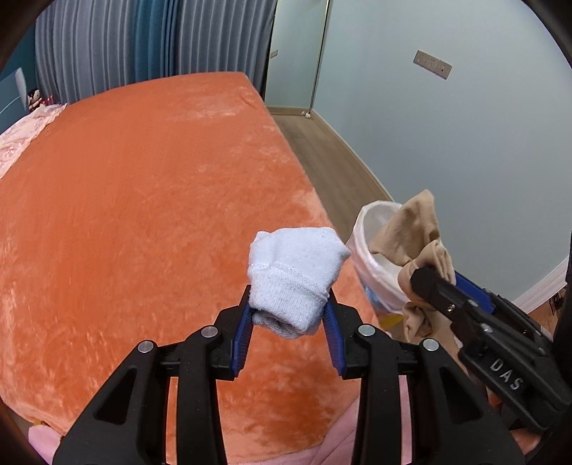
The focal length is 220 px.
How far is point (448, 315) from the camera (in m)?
0.092
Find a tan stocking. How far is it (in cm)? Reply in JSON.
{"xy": [418, 228], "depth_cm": 13.6}
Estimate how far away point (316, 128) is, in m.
1.790
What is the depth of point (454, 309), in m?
0.088
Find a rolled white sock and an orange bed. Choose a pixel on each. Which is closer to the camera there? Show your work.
Rolled white sock: pixel (294, 275), depth: about 10.1 cm
Orange bed: pixel (143, 215), depth: about 36.4 cm
Compare the depths: 10.1 < 36.4
Closer to the camera: rolled white sock
